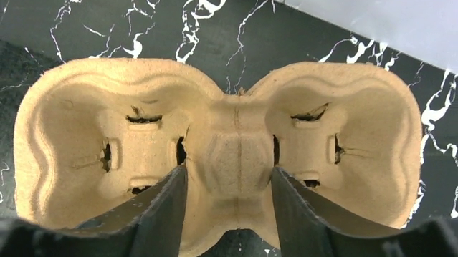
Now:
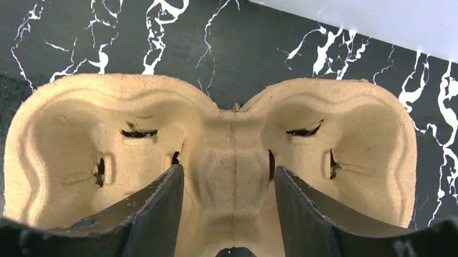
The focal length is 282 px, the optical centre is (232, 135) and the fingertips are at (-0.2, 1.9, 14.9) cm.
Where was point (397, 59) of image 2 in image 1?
[425, 76]
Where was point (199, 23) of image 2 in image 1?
[234, 21]
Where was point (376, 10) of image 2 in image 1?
[411, 25]
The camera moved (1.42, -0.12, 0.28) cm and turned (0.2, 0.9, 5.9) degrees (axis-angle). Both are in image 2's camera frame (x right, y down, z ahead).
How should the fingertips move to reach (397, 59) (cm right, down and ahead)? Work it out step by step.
Match in image 1: (425, 76)
Lens distortion: small
Without the rotation = (425, 76) rotated by (-0.2, -0.9, -5.9) degrees = (411, 59)
Shift in x = 411 - 397 = 14 px
Pixels from centre = 411 - 232 = 179 px
Depth = (focal length · move right - pixels from centre · move ahead) / shift = (282 · 1.42 - 179 · 0.28) / 14 = (400.44 - 50.12) / 14 = 350.32 / 14 = 25.0 cm
Right of the camera ≈ 14.9 cm
Down from the camera ≈ -6.8 cm
From the fingertips = (right, down, depth) - fingertips = (14.9, -6.8, 25.0) - (-0.2, 1.9, 14.9) = (15.1, -8.7, 10.1) cm
Between the fingers? no
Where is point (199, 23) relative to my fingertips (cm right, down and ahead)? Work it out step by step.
Match in image 1: (234, 21)
Lens distortion: small
Without the rotation = (234, 21) rotated by (-0.2, -0.9, -5.9) degrees = (218, 23)
Shift in x = 218 - 199 = 19 px
Pixels from centre = 218 - 232 = -14 px
Depth = (focal length · move right - pixels from centre · move ahead) / shift = (282 · 1.42 - (-14) · 0.28) / 19 = (400.44 - (-3.92)) / 19 = 404.36 / 19 = 21.3 cm
Right of the camera = (x - centre x) · depth / focal length = (199 - 232) · 21.3 / 282 = -2.5 cm
Down from the camera = (y - centre y) · depth / focal length = (23 - 135) · 21.3 / 282 = -8.5 cm
From the fingertips = (right, down, depth) - fingertips = (-2.5, -8.5, 21.3) - (-0.2, 1.9, 14.9) = (-2.3, -10.4, 6.4) cm
Between the fingers? no
